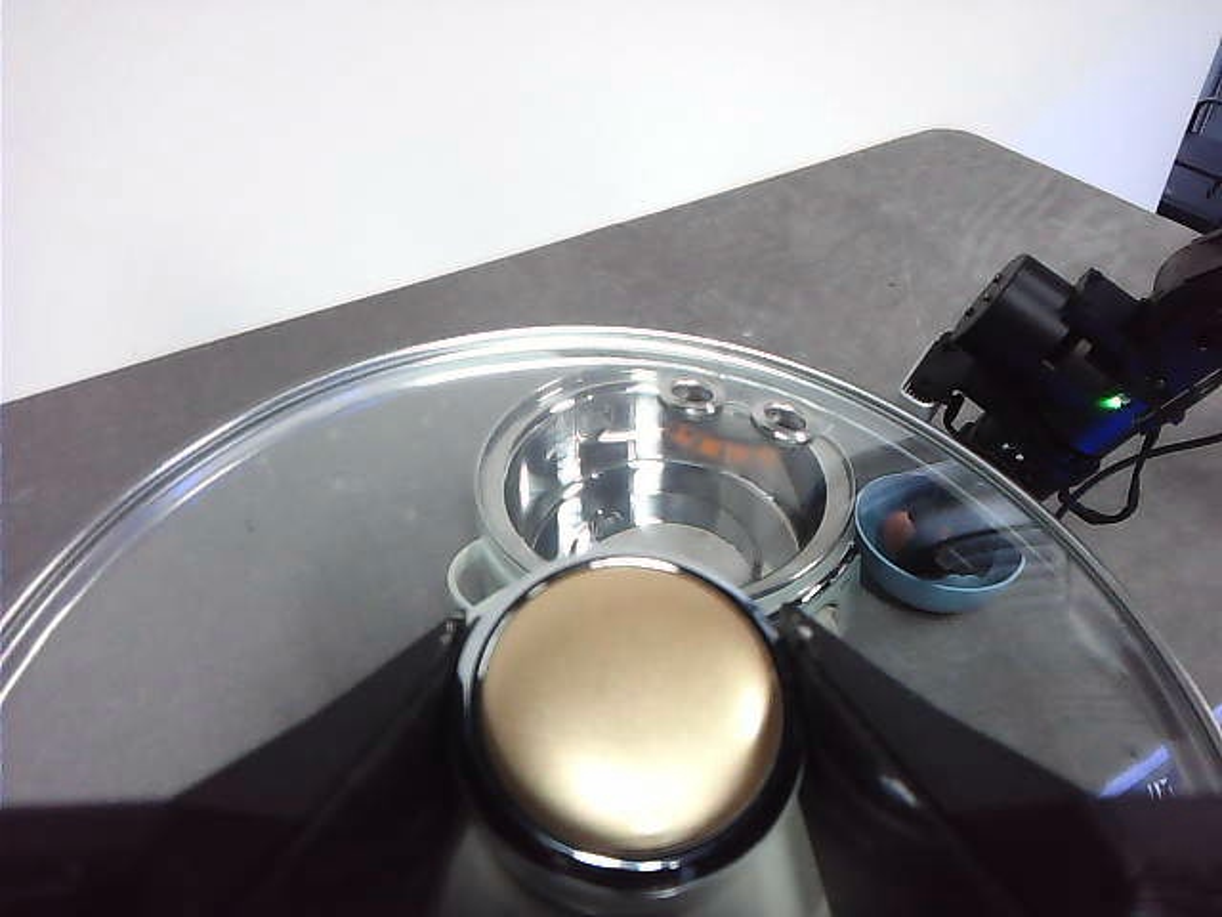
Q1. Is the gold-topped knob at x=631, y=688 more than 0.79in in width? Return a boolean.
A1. True

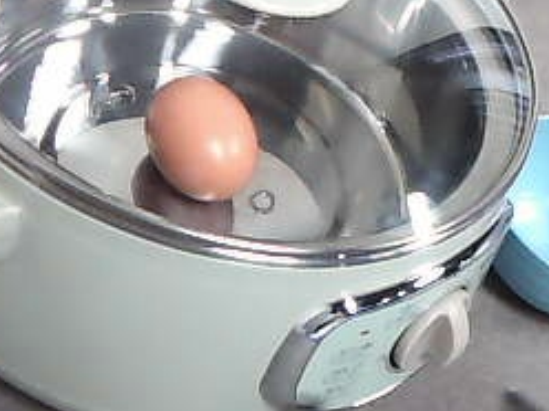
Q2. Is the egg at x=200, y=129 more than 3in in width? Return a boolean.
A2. False

